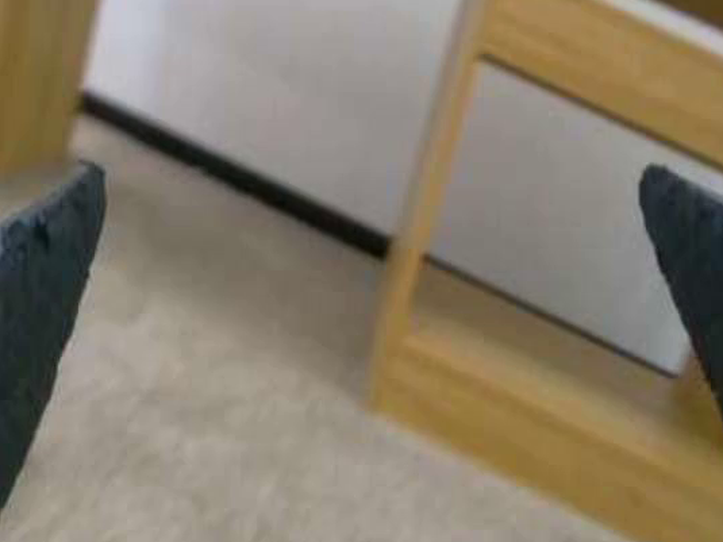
Operator: Could you tell me how far apart the point at <638, 334> and the point at <591, 475> really are, in centimeters? Leave out the unit.
Robot: 74
Operator: i need the depth for the point at <212, 522>
(Unit: centimeters) Leave out the unit.
Robot: 63
Operator: How far from the camera would you say the point at <56, 119> is, in centimeters? Leave out the unit.
Robot: 120
Operator: I want to know how far the point at <258, 262> is from the point at <242, 145>. (Unit: centimeters) Leave out the unit.
Robot: 41
Operator: Of the point at <591, 475> and the point at <242, 145>, which sits deeper in the scene?
Robot: point at <242, 145>
Operator: camera to the point at <712, 15> distance pls
(Unit: centimeters) Leave out the unit.
Robot: 115
Operator: So is the point at <258, 262> further from the camera than 200 centimeters, would you say? (Y/N)
Robot: N
